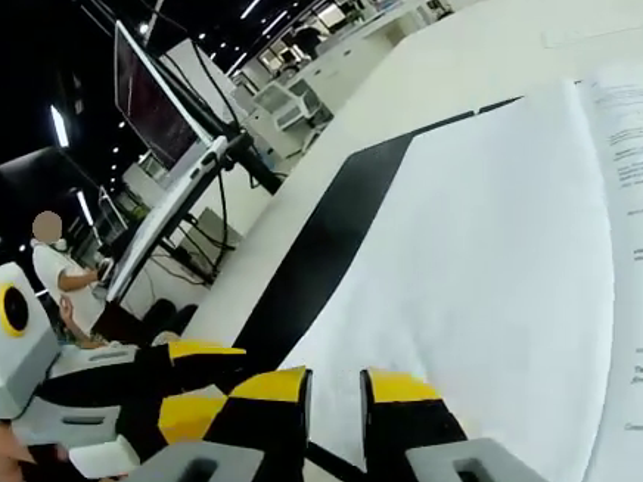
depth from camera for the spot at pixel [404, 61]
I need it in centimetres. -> Maybe 61 cm.
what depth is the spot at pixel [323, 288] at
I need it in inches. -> Roughly 10 in from the viewpoint.
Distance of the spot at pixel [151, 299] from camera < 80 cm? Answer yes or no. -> no
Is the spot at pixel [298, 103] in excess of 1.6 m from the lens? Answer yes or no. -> yes
